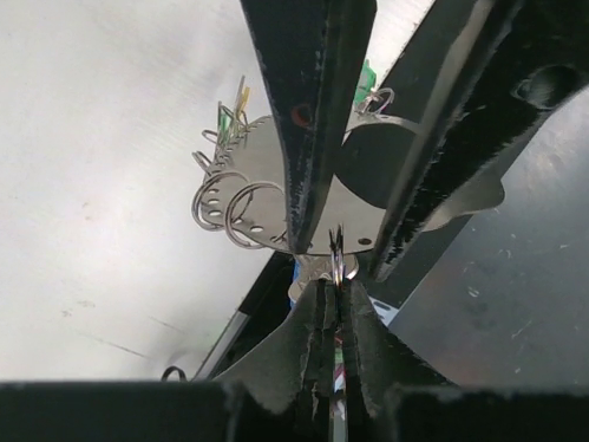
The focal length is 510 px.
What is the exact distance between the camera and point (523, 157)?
398mm

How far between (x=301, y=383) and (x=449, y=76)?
5.5cm

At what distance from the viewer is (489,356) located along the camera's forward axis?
483 millimetres

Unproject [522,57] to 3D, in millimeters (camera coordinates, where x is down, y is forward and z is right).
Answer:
(-23, 69, 32)

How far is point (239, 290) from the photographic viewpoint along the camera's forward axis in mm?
441

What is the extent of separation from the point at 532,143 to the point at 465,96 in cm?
35.7

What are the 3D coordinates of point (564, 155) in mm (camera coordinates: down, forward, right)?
(-53, 398, 221)

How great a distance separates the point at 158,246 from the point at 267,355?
0.350 meters

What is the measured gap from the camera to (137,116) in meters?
0.378

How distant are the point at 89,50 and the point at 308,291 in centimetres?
30.2

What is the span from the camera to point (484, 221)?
0.420m

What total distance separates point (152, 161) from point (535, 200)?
12.16 inches

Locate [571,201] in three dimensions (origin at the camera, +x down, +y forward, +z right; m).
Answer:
(-0.017, 0.415, 0.237)

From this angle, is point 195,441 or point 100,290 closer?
point 195,441

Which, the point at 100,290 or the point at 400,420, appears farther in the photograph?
the point at 100,290

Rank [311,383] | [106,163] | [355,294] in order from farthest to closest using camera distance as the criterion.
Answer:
[106,163], [355,294], [311,383]

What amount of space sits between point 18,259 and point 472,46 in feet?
1.408

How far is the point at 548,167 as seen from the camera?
402mm

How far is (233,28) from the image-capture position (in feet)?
1.160

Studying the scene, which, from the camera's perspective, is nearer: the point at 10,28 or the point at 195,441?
the point at 195,441

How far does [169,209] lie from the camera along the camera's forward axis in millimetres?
409

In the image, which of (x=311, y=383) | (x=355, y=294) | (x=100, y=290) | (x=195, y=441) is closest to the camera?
(x=195, y=441)

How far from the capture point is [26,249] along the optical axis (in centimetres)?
42.1
